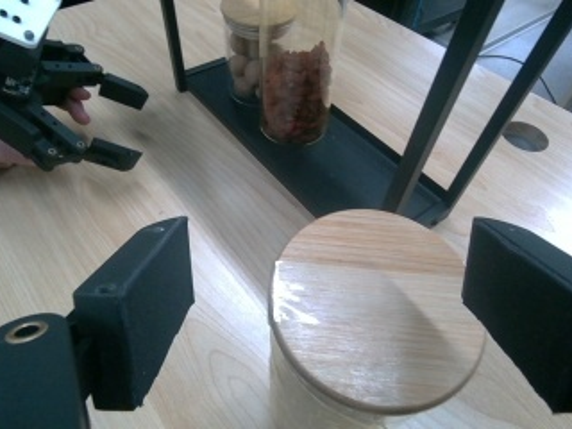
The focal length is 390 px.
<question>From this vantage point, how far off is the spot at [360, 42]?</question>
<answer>50.8 centimetres</answer>
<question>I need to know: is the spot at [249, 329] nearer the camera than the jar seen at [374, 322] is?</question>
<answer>no</answer>
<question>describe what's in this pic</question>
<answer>A black gripper is positioned around a container with a round wooden lid on a light wood table, with a black rack holding clear jars of food behind it and another black gripper at the left.</answer>
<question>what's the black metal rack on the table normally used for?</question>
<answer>It's used for holding and organizing items like containers.</answer>
